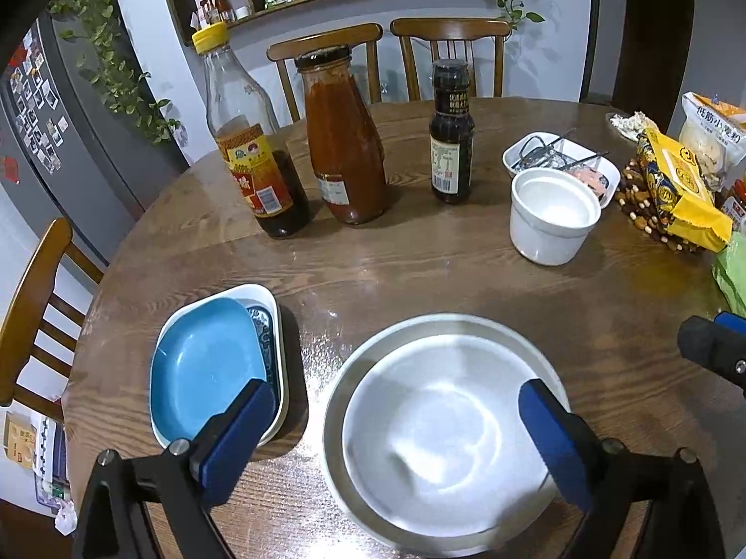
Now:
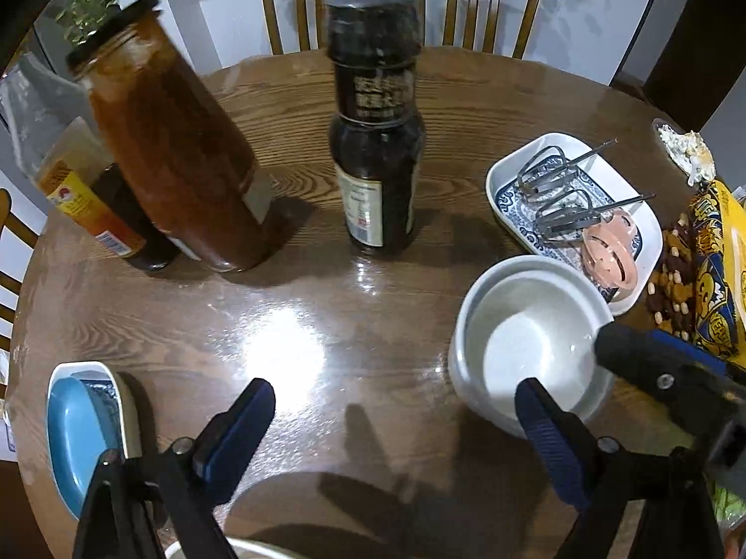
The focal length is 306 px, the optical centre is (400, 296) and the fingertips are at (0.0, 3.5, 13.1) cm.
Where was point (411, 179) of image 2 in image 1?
[471, 146]
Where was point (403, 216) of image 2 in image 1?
[467, 173]
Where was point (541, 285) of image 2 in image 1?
[550, 185]
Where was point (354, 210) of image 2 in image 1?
[444, 167]
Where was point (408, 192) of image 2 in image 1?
[469, 158]
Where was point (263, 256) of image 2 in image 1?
[382, 211]
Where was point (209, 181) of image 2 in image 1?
[364, 154]
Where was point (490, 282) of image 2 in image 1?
[522, 179]
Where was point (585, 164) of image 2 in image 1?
[558, 146]
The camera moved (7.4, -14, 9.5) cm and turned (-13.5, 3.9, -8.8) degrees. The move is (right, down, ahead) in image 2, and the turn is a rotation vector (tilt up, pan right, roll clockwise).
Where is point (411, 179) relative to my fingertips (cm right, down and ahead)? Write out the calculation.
Same point in image 1: (471, 146)
Lens distortion: too large to triangulate
Depth by eye: about 13.9 cm
Right of the camera: about 0.6 cm
Down from the camera: about -5.6 cm
From the fingertips = (right, down, depth) - fingertips = (0.6, -5.6, 13.9) - (0.0, 3.5, 13.1) = (0.6, -9.1, 0.8) cm
Is that point where the fingertips would close? no
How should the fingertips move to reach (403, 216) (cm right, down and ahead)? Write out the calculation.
Same point in image 1: (467, 173)
Lens distortion: too large to triangulate
Depth by eye: about 16.3 cm
Right of the camera = (x - centre x) * depth / focal length = (403 - 400) * 16.3 / 306 = 0.2 cm
Down from the camera = (y - centre y) * depth / focal length = (216 - 296) * 16.3 / 306 = -4.3 cm
From the fingertips = (right, down, depth) - fingertips = (0.2, -4.3, 16.3) - (0.0, 3.5, 13.1) = (0.2, -7.8, 3.2) cm
Is that point where the fingertips would close? no
